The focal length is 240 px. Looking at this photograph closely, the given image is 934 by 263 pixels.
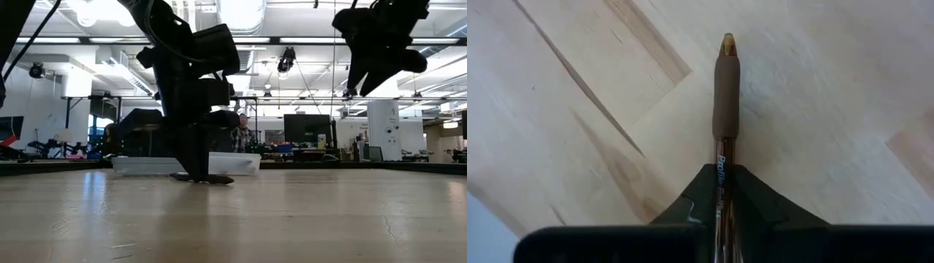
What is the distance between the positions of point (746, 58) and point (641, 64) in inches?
1.76

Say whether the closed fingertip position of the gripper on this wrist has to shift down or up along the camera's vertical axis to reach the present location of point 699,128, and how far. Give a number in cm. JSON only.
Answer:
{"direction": "up", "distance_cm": 2.1}

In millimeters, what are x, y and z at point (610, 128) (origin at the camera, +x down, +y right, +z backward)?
(-3, -41, -104)

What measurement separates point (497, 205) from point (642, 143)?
0.078 m

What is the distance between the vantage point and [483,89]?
109mm

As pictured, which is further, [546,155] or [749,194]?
[546,155]

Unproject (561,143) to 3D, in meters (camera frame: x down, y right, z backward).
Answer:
(0.004, -0.064, -0.107)

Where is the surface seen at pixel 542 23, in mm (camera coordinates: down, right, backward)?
(-49, -72, -104)

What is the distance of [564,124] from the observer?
10.6 cm

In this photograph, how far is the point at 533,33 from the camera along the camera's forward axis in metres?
0.105

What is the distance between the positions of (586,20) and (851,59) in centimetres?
11.3

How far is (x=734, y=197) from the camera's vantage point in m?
0.086

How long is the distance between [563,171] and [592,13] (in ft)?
0.237

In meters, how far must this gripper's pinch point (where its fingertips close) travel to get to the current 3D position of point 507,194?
0.103

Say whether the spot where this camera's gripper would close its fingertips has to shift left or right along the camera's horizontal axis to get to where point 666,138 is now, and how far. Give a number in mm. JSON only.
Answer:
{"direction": "left", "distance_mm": 26}

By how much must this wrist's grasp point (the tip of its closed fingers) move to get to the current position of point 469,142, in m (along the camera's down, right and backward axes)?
(-0.015, -0.120, -0.001)

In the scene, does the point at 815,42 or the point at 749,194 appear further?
the point at 815,42

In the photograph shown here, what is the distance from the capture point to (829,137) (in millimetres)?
96

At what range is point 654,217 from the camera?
0.105 meters

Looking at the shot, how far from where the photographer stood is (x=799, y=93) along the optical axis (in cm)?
9.6

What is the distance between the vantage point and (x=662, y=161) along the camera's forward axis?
0.103 metres

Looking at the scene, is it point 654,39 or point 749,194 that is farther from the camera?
point 654,39

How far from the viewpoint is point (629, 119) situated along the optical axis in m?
0.103

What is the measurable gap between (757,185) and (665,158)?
4.1 centimetres

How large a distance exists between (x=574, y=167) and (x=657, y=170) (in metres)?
0.039
